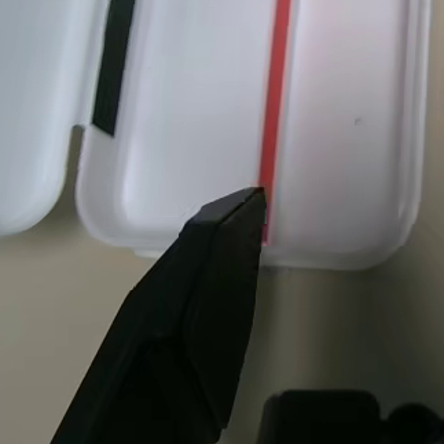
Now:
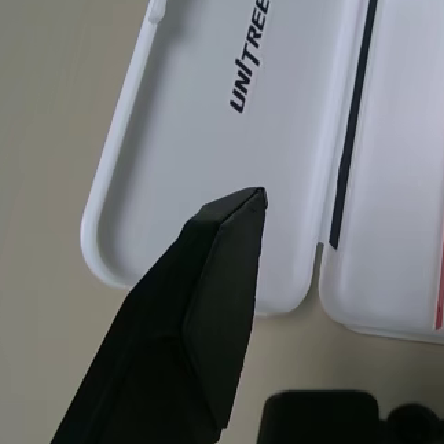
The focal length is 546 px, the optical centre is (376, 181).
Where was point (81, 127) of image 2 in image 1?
out of view
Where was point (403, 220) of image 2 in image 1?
[213, 90]
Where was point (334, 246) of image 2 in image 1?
[109, 133]
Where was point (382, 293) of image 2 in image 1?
[183, 198]
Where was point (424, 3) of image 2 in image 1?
out of view
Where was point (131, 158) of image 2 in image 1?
out of view
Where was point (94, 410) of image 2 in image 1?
on the gripper
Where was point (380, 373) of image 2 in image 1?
hidden
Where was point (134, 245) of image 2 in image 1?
out of view
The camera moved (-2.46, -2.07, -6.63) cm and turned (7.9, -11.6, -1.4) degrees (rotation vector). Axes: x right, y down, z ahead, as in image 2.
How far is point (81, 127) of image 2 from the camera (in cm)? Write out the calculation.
Match in image 1: out of view, so can't triangulate
Depth: about 28.7 cm
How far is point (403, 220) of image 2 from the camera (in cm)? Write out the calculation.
Match in image 1: (213, 90)
Lens distortion: small
Without the rotation = (213, 90) rotated by (-7.9, 11.6, 1.4) degrees = (331, 166)
Disparity in x = 331 - 403 = -72 px
Pixels from centre = 331 - 376 = -45 px
Depth = (focal length * move right - pixels from centre * move ahead) / disparity = (546 * (-2.46) - (-45) * (-6.63)) / (-72) = (-1343.16 - 298.35) / (-72) = -1641.51 / (-72) = 22.8 cm
